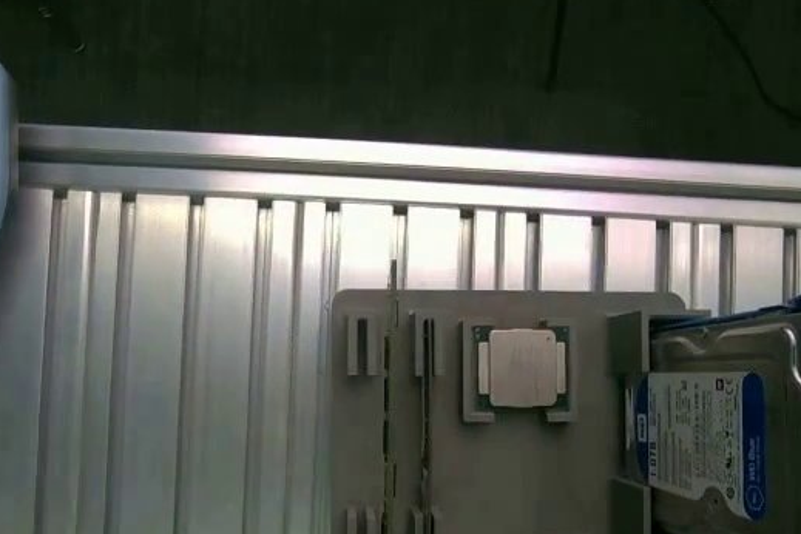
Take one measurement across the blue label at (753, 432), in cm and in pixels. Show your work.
True span ≈ 5.7 cm
Edge pixels: (752, 374), (755, 519)
Span in the image = √((755 - 752)² + (519 - 374)²) = 145 px
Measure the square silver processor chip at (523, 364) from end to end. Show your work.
True span ≈ 4.3 cm
Edge pixels: (523, 329), (525, 406)
Span in the image = √((525 - 523)² + (406 - 329)²) = 77 px
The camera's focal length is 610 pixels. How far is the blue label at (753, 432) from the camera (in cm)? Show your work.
Depth = focal length · true span / span in the image = 610 · 5.7 / 145 = 24.0 cm
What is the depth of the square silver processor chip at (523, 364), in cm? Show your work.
Depth = focal length · true span / span in the image = 610 · 4.3 / 77 = 34.1 cm
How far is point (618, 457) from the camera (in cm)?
35.1
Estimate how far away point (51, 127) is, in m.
0.35
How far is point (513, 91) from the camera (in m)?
1.23
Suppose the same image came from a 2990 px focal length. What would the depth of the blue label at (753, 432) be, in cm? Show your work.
Depth = focal length · true span / span in the image = 2990 · 5.7 / 145 = 117.5 cm
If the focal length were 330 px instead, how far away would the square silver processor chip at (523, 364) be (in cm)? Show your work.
Depth = focal length · true span / span in the image = 330 · 4.3 / 77 = 18.4 cm
